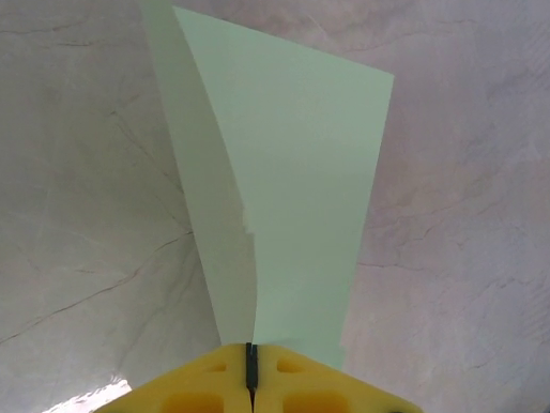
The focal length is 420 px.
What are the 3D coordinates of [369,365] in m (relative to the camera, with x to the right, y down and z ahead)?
(0.056, 0.095, 0.254)

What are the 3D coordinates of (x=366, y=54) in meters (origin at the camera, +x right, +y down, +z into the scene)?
(0.050, -0.084, 0.236)

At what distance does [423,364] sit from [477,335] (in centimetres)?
8.5

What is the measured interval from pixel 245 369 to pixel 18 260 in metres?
0.092

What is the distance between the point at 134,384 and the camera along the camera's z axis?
15.5cm

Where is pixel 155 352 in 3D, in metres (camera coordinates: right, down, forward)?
(-0.046, 0.057, 0.160)

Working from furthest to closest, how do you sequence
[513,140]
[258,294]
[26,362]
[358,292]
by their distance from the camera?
[513,140], [358,292], [26,362], [258,294]

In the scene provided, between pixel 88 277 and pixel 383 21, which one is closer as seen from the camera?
pixel 88 277

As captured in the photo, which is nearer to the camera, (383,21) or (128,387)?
(128,387)

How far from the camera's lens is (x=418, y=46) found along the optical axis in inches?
10.63

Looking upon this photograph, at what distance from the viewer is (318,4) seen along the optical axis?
20.9cm

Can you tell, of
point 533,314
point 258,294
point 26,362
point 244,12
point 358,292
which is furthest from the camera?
point 533,314

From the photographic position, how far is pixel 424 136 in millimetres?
280

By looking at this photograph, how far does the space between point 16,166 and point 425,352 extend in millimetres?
276

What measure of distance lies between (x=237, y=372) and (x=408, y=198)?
0.218 meters

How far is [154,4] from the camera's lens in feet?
0.493

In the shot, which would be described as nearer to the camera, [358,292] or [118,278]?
[118,278]

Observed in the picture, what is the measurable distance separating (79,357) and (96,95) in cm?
9.1

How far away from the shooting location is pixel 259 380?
0.238ft

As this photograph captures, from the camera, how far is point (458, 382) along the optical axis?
13.12 inches

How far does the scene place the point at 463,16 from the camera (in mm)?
307

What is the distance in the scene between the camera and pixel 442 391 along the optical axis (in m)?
0.317

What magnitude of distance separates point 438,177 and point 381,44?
0.102 m
